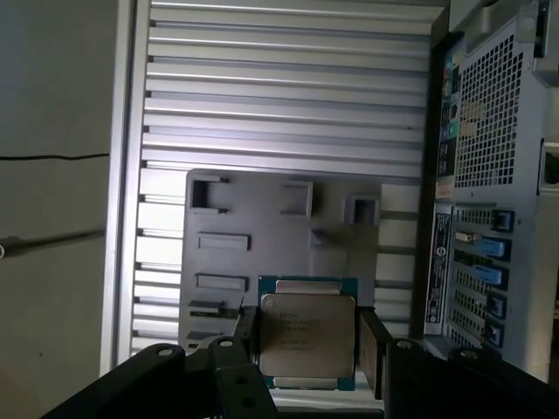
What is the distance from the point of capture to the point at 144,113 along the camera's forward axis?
0.394m

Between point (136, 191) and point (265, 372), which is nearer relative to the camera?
point (265, 372)

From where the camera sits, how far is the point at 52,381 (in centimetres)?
127.0

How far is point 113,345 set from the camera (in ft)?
1.322

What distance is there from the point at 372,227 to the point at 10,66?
1.478 meters

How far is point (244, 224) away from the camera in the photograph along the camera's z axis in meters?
0.387

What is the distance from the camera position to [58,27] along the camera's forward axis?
4.020 feet

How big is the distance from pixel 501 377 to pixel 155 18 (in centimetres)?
44.6

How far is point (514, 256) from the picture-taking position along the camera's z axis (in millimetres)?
232

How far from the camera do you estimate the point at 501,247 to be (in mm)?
241

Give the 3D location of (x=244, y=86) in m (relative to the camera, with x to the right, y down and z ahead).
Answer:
(-0.040, -0.143, 0.389)

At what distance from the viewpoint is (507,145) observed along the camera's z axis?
0.249m

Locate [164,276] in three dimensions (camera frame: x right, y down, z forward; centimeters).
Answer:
(-13.4, 7.3, 39.9)

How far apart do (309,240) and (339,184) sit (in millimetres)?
70

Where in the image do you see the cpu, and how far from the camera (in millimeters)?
(306, 336), 155 millimeters

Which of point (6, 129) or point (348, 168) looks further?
point (6, 129)

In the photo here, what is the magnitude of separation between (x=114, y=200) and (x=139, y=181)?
36 mm

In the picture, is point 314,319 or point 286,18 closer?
point 314,319
